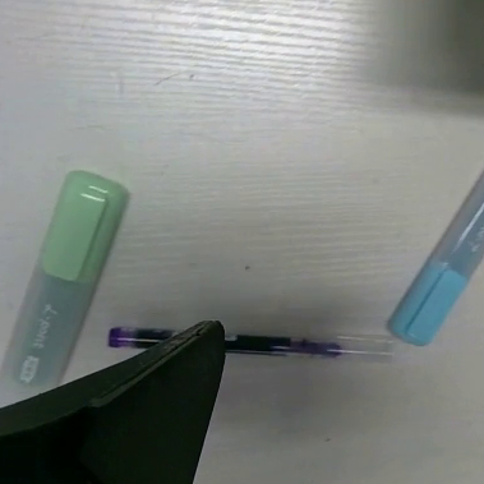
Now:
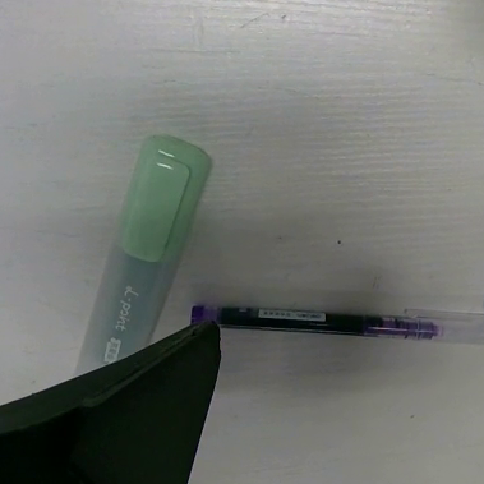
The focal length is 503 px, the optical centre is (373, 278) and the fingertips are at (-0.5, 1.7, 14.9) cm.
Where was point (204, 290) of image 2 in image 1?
[122, 312]
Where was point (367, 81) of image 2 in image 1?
[265, 128]
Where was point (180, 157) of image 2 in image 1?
[100, 189]
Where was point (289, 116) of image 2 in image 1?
[198, 157]
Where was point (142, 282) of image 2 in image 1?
[61, 301]
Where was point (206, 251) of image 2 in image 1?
[124, 276]
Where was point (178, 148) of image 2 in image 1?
[97, 182]
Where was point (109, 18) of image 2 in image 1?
[42, 75]
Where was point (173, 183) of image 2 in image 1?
[93, 211]
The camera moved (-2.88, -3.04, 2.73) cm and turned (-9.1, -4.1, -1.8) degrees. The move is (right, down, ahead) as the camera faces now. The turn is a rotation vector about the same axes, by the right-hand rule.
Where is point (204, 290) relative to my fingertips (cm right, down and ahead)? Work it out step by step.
Match in image 1: (122, 312)
Lens distortion: small
Without the rotation = (122, 312) rotated by (9.1, 4.1, 1.8) degrees = (165, 225)
Disparity in y = 225 - 290 = -65 px
Pixels from centre = 225 - 278 = -53 px
Depth = (focal length × move down - pixels from centre × move ahead) / disparity = (503 × (-3.04) - (-53) × 2.73) / (-65) = (-1529.12 - (-144.69)) / (-65) = -1384.43 / (-65) = 21.3 cm
Right of the camera = (x - centre x) × depth / focal length = (204 - 373) × 21.3 / 503 = -7.2 cm
Down from the camera = (y - centre y) × depth / focal length = (290 - 278) × 21.3 / 503 = 0.5 cm
From the fingertips = (right, down, depth) - fingertips = (-7.2, 0.5, 21.3) - (-0.5, 1.7, 14.9) = (-6.7, -1.2, 6.4) cm
If I closed now, would that point be between the fingertips? no
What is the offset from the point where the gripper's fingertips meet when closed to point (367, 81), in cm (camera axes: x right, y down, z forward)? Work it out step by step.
Match in image 1: (265, 128)
Lens distortion: small
Without the rotation = (265, 128) rotated by (9.1, 4.1, 1.8) degrees = (303, 35)
Disparity in x = 303 - 367 = -64 px
Pixels from centre = 303 - 373 = -70 px
Depth = (focal length × move right - pixels from centre × move ahead) / disparity = (503 × (-2.88) - (-70) × 2.73) / (-64) = (-1448.64 - (-191.1)) / (-64) = -1257.54 / (-64) = 19.6 cm
Right of the camera = (x - centre x) × depth / focal length = (367 - 373) × 19.6 / 503 = -0.2 cm
Down from the camera = (y - centre y) × depth / focal length = (81 - 278) × 19.6 / 503 = -7.7 cm
From the fingertips = (right, down, depth) - fingertips = (-0.2, -7.7, 19.6) - (-0.5, 1.7, 14.9) = (0.3, -9.4, 4.7) cm
If I closed now, would that point be between the fingertips? no
